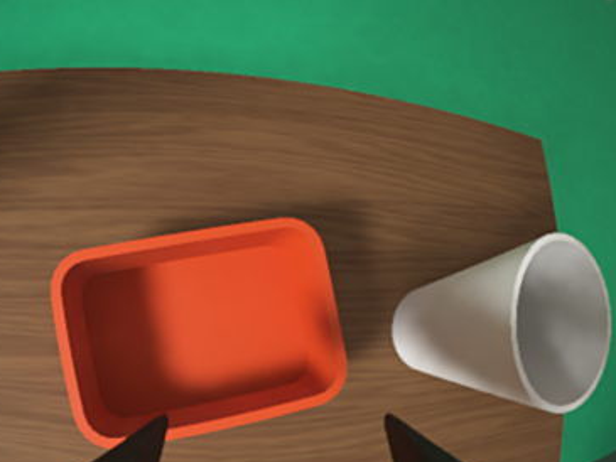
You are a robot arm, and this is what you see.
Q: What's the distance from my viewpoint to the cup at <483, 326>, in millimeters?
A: 158 mm, roughly.
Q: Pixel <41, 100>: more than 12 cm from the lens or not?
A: Yep
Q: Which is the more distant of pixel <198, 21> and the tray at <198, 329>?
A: Pixel <198, 21>, I'd say.
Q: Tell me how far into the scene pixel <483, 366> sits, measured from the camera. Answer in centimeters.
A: I'd estimate 16.0 cm.
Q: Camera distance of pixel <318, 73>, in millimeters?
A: Its depth is about 1124 mm.
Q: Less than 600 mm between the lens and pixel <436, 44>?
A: Nope
